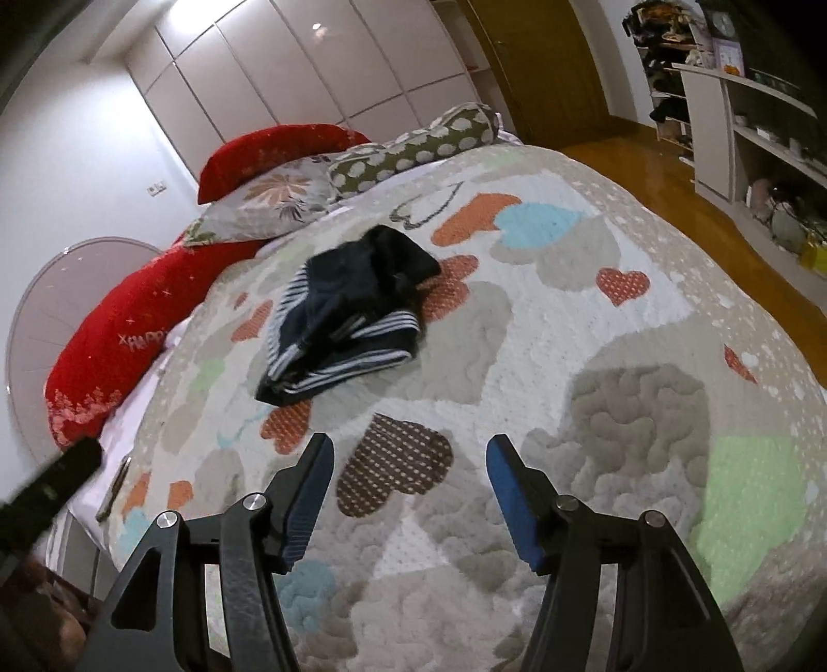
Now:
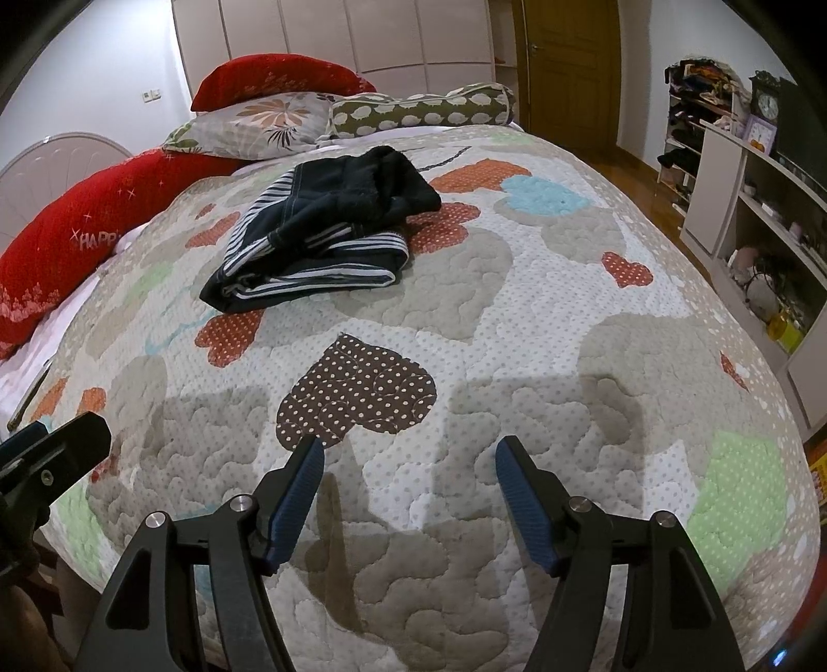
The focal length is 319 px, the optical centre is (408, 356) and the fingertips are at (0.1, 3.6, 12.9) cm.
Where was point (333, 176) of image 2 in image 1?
[340, 265]
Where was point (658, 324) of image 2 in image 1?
[656, 336]
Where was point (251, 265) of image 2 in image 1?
[291, 367]
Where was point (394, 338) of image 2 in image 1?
[417, 411]
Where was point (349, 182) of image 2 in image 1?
[353, 272]
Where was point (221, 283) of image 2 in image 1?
[270, 385]
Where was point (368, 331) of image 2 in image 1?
[396, 408]
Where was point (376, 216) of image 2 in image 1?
[382, 303]
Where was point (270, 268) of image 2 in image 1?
[308, 364]
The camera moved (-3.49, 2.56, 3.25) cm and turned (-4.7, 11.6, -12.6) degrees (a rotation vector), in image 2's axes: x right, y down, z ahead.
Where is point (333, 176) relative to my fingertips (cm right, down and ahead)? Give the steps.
In image 1: (340, 265)
Lens distortion: too large to triangulate
Estimated depth ≈ 23.4 cm
Right of the camera ≈ -6.3 cm
Down from the camera ≈ -15.2 cm
From the fingertips = (right, down, depth) − fingertips = (-6.3, -15.2, 23.4) − (0.1, 3.6, 12.9) = (-6.4, -18.8, 10.5) cm
Would the fingertips close on that exact spot? no
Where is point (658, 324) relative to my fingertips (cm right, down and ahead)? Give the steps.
In image 1: (656, 336)
Lens distortion: too large to triangulate
Estimated depth ≈ 15.9 cm
Right of the camera ≈ 16.3 cm
Down from the camera ≈ -2.0 cm
From the fingertips = (right, down, depth) − fingertips = (16.3, -2.0, 15.9) − (0.1, 3.6, 12.9) = (16.2, -5.6, 3.0) cm
Would the fingertips close on that exact spot? no
